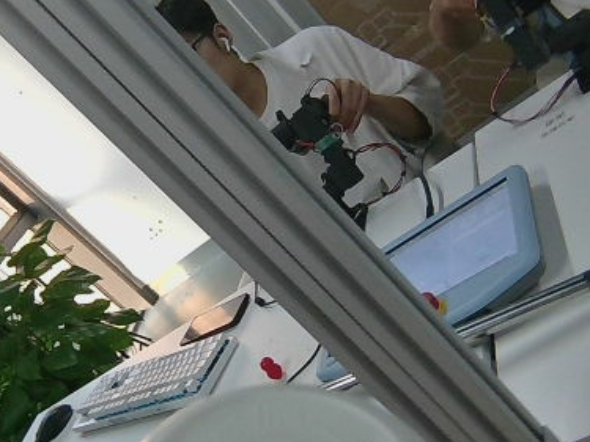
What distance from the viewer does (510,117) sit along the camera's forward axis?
1.097 metres

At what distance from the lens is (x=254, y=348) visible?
112.0 centimetres

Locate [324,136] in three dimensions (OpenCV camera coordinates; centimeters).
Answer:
(4.5, -13.1, 114.2)

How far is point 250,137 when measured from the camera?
1.269 ft

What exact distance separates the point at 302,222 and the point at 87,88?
0.442ft

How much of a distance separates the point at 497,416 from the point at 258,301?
797 mm

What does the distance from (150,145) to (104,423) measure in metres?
1.038

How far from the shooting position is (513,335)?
0.749 meters

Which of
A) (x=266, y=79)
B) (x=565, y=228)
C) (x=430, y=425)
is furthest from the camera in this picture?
(x=266, y=79)

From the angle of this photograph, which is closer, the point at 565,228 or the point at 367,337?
the point at 367,337

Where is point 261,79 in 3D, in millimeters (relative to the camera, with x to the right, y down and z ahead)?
(-71, -301, 1570)

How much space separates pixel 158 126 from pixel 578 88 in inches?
31.14

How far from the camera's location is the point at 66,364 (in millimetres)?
2819

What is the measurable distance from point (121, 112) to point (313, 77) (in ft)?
3.668

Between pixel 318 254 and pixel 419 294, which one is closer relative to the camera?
pixel 318 254

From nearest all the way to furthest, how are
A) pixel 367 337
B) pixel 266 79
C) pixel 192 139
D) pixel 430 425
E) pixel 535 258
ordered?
1. pixel 192 139
2. pixel 367 337
3. pixel 430 425
4. pixel 535 258
5. pixel 266 79

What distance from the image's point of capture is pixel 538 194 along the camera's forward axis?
0.901m

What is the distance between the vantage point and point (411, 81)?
4.873 feet

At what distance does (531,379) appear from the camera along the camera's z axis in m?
0.689

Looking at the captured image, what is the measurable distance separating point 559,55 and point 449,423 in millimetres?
702

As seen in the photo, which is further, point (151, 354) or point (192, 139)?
point (151, 354)

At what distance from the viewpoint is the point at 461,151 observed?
3.709 feet

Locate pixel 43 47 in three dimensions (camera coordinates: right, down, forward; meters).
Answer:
(-0.128, -0.089, 0.368)
